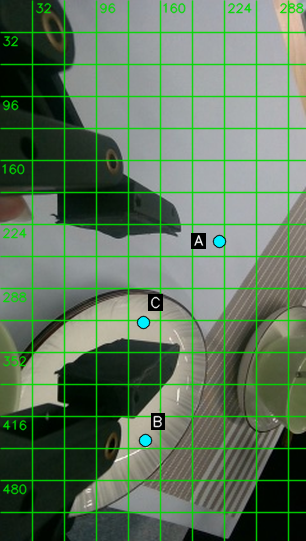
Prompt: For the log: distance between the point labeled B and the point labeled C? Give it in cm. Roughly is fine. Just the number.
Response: 12

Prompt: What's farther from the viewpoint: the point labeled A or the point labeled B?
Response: point labeled A

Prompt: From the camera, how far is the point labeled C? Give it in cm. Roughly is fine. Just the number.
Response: 24

